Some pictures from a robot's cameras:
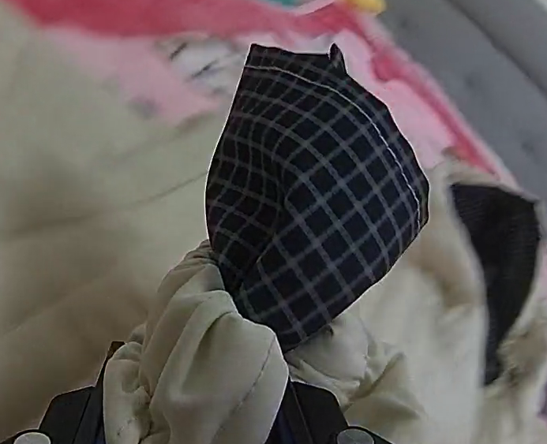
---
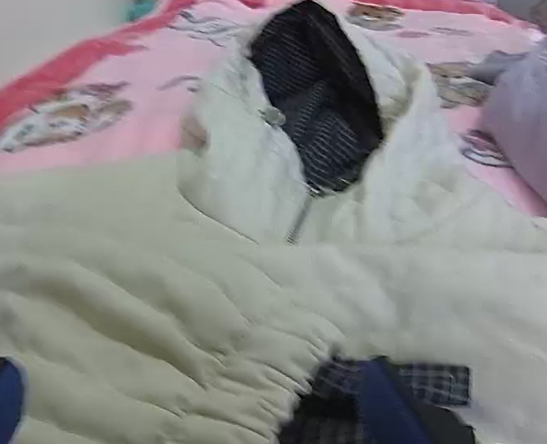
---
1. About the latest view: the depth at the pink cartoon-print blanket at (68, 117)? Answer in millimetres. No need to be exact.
It's roughly 573 mm from the lens.
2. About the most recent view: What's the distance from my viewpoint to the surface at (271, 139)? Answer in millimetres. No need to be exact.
Close to 357 mm.
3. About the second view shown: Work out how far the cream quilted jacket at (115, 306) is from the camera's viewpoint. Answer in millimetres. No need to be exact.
Around 174 mm.
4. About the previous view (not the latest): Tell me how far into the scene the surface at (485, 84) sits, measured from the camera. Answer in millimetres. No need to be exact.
Roughly 1563 mm.
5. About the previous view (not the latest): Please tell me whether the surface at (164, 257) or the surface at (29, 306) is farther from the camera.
That's the surface at (164, 257).
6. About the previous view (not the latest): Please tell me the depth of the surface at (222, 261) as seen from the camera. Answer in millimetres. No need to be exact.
Its depth is about 103 mm.
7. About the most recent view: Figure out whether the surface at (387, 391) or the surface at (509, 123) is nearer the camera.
The surface at (387, 391), it seems.
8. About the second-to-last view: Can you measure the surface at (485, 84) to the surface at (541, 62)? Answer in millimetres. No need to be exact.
It's about 259 mm.
